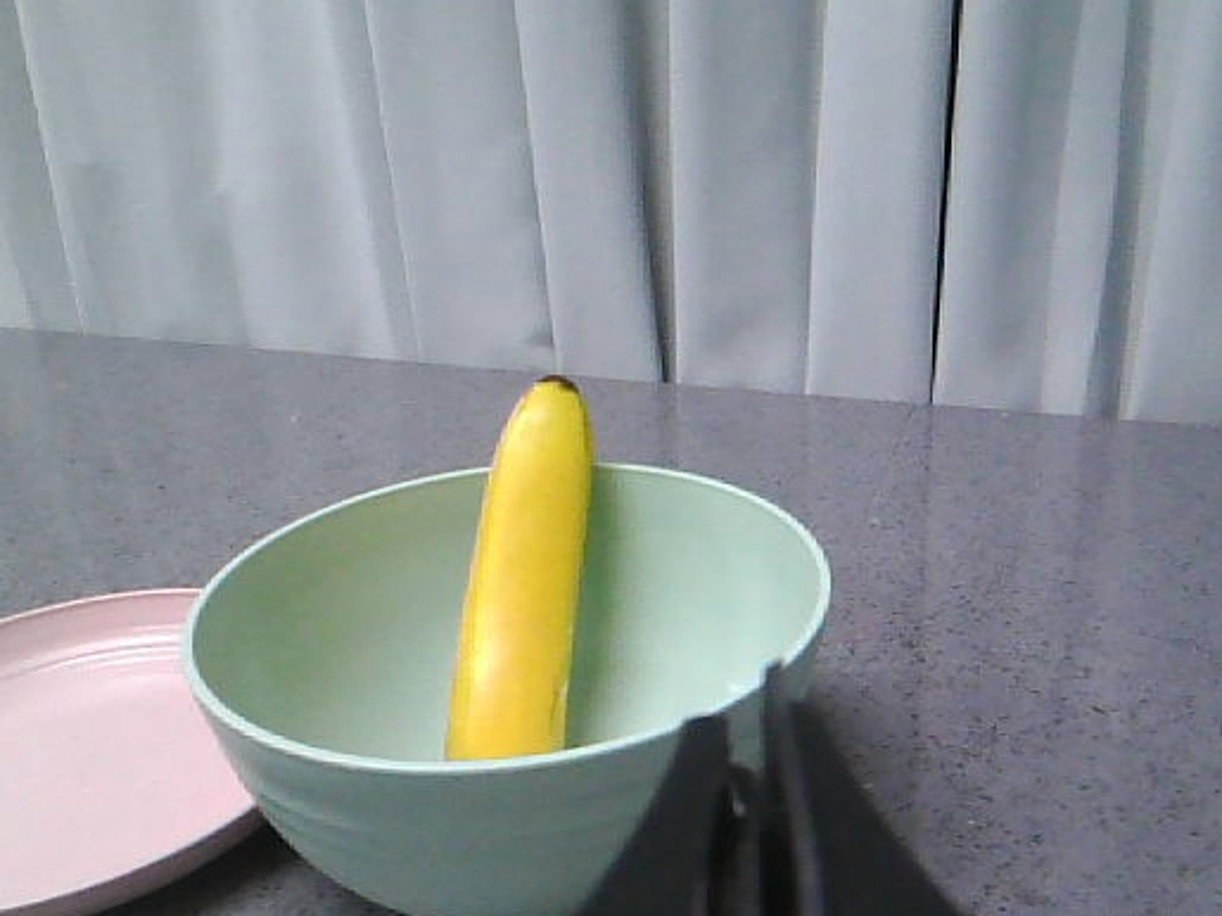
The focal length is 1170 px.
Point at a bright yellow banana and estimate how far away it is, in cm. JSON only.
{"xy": [532, 532], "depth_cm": 42.0}
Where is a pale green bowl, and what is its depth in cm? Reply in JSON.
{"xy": [321, 639], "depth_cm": 41.7}
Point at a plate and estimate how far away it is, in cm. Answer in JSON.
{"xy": [110, 791], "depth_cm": 42.8}
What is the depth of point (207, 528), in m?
0.643
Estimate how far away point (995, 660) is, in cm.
50.9
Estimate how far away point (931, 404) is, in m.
0.817
